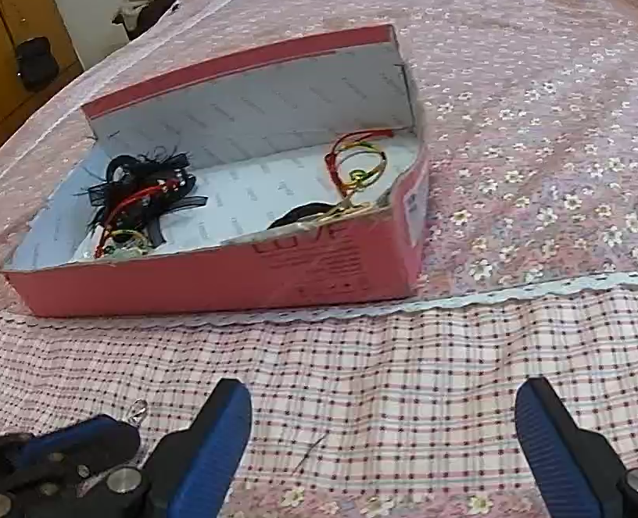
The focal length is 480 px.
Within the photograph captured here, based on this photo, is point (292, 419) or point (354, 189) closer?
point (292, 419)

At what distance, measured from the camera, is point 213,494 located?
0.282ft

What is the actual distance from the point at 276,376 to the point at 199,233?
0.448ft

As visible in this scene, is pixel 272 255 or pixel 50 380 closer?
pixel 272 255

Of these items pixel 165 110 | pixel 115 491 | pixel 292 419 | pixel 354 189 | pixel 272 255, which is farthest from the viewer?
pixel 165 110

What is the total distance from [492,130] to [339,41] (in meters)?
0.12

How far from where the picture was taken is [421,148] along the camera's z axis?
222 mm

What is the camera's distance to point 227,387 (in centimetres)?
11.2

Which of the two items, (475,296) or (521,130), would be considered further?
(521,130)

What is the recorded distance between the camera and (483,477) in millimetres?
147

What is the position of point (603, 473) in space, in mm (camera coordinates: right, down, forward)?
(50, 39, 68)

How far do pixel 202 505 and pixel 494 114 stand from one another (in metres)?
0.31

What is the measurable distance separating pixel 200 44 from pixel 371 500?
0.81 metres

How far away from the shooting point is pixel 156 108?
360 millimetres

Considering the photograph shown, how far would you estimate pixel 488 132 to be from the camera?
0.30 metres

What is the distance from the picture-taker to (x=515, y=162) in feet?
0.89

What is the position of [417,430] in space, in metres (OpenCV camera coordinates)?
(0.037, 0.065, 0.172)

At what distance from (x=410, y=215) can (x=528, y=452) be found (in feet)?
0.44

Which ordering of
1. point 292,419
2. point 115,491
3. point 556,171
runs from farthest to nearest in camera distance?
point 556,171, point 292,419, point 115,491

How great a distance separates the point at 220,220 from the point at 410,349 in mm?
170

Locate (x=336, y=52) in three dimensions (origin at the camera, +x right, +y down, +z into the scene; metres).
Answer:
(0.009, -0.138, 0.300)

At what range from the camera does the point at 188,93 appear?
1.136 ft

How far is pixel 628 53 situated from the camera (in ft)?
1.10
